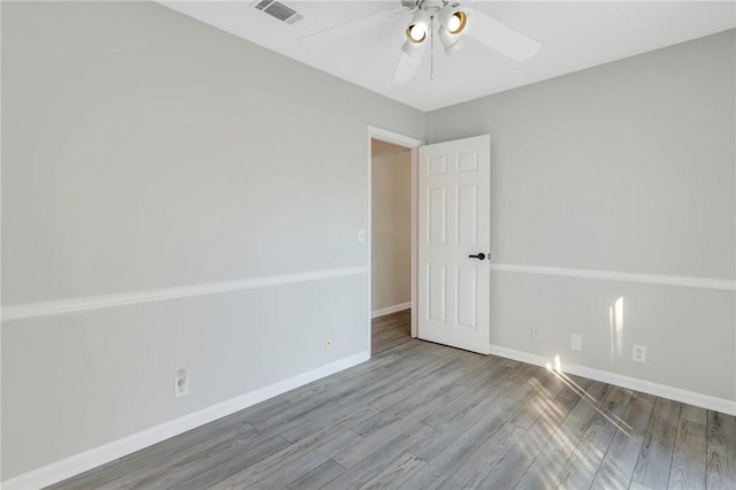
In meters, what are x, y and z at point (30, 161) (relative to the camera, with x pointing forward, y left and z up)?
(1.66, 1.58, 0.39)

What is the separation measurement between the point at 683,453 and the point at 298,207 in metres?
2.82

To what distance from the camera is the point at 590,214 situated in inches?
114

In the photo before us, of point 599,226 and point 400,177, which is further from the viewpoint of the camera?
point 400,177

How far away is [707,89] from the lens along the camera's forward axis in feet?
7.88

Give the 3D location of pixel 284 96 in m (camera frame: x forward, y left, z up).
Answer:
(2.65, 0.62, 1.11)

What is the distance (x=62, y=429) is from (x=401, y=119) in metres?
3.46

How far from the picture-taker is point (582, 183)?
2.95m

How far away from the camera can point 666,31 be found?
2338mm

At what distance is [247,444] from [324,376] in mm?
974

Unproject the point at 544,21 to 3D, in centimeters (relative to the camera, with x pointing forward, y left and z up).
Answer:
(220, -109, 138)

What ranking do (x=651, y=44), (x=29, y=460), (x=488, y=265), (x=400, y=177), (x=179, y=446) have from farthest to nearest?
(x=400, y=177) → (x=488, y=265) → (x=651, y=44) → (x=179, y=446) → (x=29, y=460)

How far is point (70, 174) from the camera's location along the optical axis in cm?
177

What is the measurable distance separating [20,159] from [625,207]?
375 cm

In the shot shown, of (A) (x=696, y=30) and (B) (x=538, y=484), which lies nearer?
(B) (x=538, y=484)

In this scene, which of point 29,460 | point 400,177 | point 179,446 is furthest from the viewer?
point 400,177

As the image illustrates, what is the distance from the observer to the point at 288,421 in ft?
7.56

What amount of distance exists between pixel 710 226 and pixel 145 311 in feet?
11.9

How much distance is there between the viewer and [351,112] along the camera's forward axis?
10.4 feet

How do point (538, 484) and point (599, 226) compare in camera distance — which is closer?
point (538, 484)

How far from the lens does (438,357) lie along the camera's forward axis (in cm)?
343

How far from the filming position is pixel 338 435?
7.06 ft

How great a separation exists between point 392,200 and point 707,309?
3637 millimetres
